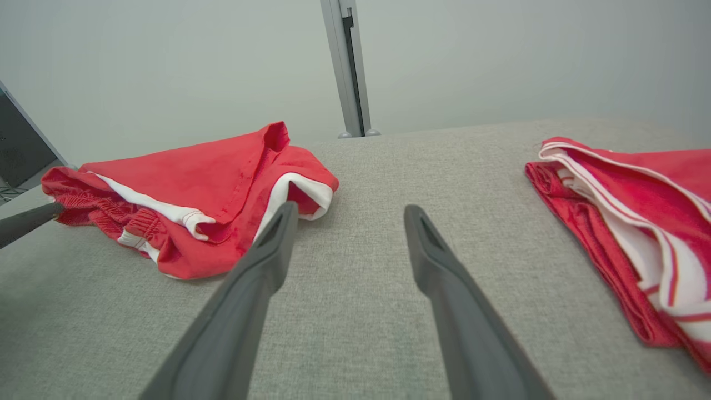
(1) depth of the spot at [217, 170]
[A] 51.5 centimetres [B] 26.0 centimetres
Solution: B
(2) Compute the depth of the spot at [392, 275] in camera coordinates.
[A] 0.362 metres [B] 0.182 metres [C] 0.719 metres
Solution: B
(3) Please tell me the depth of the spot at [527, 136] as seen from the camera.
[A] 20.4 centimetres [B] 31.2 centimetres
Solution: B
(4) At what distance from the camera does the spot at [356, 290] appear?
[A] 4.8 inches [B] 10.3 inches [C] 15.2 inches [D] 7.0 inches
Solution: D
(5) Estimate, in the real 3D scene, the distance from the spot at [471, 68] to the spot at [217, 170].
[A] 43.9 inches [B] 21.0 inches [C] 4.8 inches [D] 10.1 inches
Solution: B
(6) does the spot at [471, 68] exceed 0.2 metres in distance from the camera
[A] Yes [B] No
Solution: A
